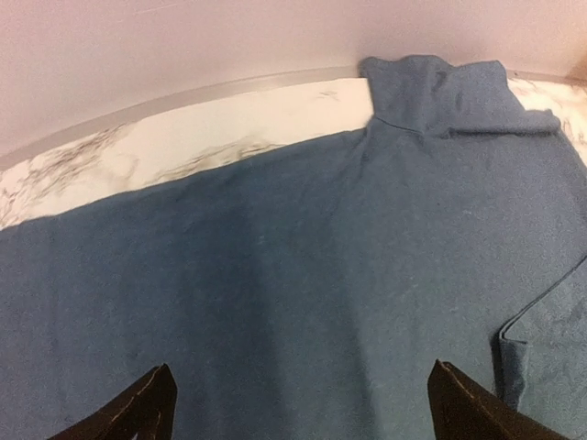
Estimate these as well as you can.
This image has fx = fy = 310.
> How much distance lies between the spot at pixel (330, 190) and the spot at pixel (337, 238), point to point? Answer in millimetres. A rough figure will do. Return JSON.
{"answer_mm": 36}
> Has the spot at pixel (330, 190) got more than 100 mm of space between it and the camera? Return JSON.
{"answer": true}
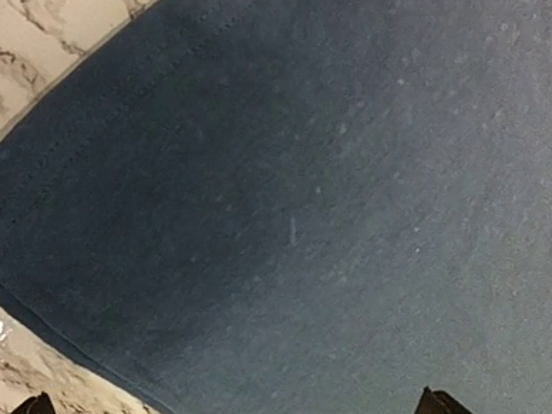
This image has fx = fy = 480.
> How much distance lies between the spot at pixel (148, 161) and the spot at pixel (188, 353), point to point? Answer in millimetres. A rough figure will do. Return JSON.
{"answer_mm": 71}
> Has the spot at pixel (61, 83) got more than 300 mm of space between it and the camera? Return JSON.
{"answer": false}
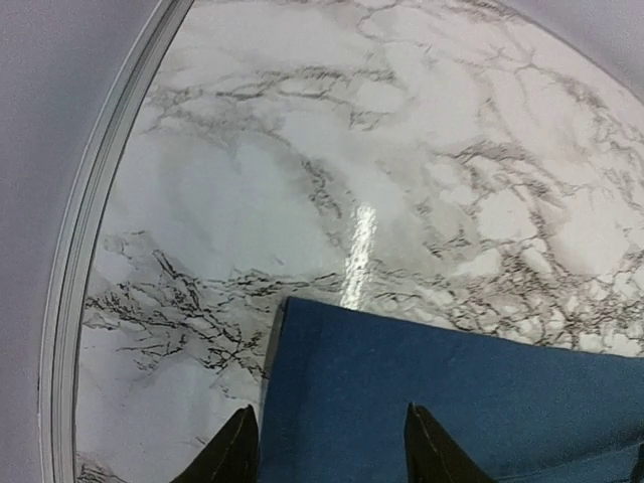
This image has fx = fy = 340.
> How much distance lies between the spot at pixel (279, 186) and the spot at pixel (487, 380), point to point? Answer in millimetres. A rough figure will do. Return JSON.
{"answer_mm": 188}
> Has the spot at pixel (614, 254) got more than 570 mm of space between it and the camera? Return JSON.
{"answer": false}
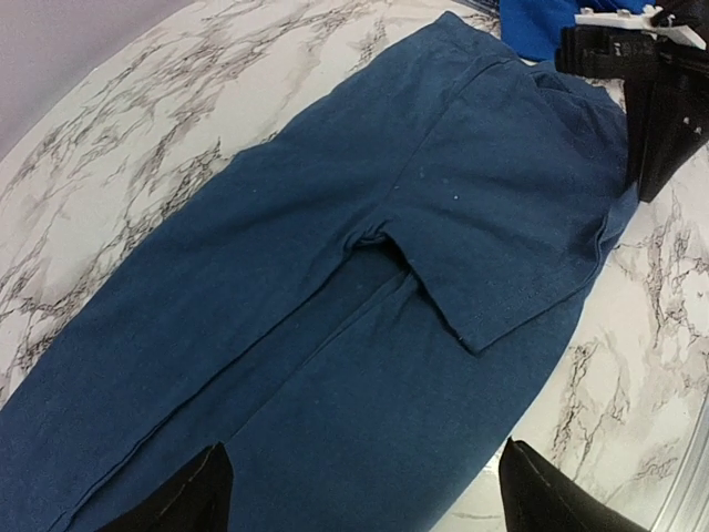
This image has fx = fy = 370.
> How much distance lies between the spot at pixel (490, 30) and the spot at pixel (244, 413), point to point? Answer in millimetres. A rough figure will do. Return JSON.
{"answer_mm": 429}
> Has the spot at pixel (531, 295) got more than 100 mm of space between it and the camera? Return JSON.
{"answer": true}
